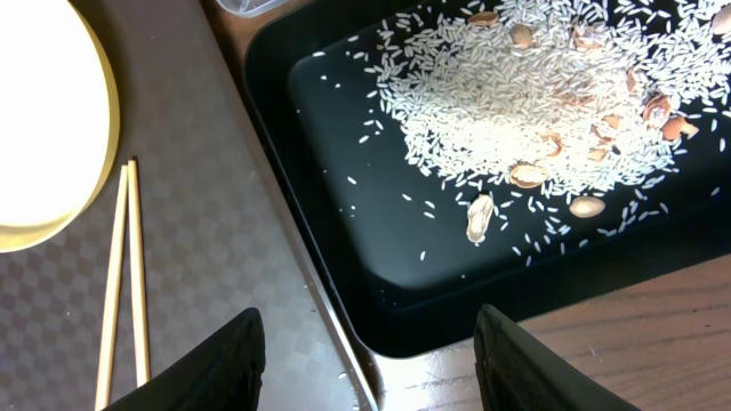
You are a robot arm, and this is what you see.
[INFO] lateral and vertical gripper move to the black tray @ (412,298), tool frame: right by 31 mm, down by 79 mm
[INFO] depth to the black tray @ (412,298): 232 mm
